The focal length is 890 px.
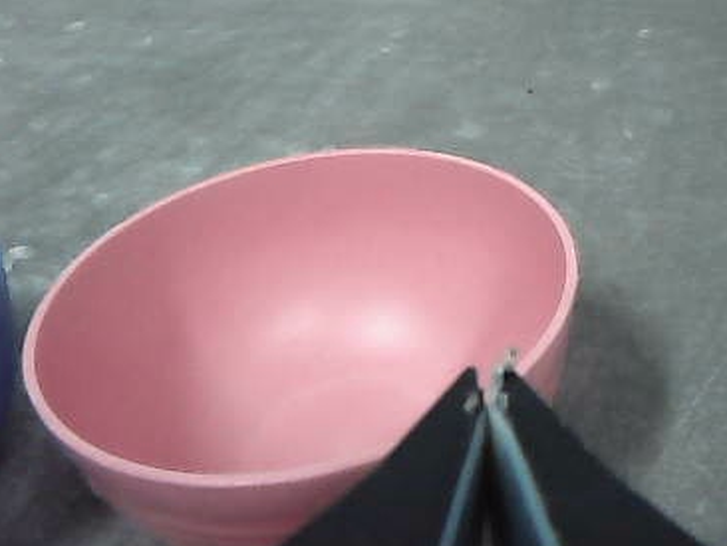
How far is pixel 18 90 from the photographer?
60.4 cm

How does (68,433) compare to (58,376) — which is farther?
(58,376)

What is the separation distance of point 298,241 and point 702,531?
16.4cm

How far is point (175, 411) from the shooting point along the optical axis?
0.974ft

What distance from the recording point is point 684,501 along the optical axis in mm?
261

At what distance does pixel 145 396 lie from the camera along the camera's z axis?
290 mm

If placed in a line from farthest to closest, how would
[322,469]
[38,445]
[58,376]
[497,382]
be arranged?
[38,445] → [58,376] → [322,469] → [497,382]

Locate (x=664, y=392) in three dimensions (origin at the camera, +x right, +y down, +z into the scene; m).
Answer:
(0.102, 0.041, 0.298)

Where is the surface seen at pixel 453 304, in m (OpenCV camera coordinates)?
(0.031, 0.011, 0.311)

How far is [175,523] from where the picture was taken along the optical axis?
0.22m

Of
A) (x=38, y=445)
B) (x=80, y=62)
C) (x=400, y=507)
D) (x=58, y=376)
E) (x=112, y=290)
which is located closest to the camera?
(x=400, y=507)

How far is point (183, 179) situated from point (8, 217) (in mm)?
83

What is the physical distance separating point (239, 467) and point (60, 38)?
18.96 inches

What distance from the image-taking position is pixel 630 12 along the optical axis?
584 millimetres

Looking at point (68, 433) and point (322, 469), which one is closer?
point (322, 469)

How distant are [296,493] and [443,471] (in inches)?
4.27

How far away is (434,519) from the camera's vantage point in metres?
0.09

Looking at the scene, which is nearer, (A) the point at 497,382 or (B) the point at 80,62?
(A) the point at 497,382

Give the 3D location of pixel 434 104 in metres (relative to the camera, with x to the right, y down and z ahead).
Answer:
(0.040, -0.097, 0.511)

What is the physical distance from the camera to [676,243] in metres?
0.36

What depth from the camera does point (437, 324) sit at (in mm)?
315

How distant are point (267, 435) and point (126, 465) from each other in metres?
0.10

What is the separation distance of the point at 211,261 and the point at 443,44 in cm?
31.9
